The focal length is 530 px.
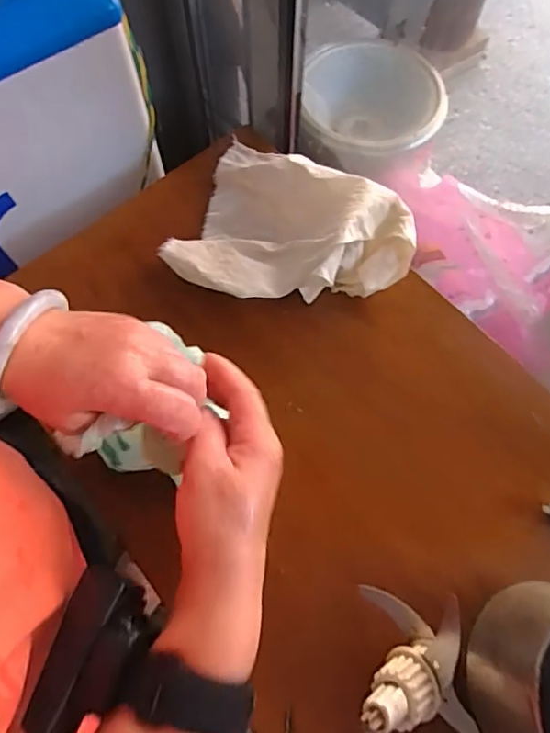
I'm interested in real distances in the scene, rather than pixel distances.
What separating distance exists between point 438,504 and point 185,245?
40.9 centimetres

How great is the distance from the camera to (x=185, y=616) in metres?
0.291

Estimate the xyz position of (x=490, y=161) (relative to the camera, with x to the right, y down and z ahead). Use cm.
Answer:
(70.2, -69.0, 158.2)

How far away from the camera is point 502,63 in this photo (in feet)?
5.154

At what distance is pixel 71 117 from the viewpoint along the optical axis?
543 mm

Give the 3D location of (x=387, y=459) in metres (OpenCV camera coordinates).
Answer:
(0.127, 0.085, 0.605)

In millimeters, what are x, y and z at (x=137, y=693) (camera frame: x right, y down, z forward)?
(-64, 146, 291)

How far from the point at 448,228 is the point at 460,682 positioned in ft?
2.405

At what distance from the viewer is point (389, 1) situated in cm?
88.5

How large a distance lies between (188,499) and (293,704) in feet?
1.156

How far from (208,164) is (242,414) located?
48.0 centimetres

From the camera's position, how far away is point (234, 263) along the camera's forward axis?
2.072 ft

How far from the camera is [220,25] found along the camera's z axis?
0.907 m

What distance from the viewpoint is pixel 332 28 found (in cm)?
89.0

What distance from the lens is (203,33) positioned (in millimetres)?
958

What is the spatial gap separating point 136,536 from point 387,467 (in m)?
0.268

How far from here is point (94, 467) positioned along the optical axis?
0.572 meters

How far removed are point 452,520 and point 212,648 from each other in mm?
374
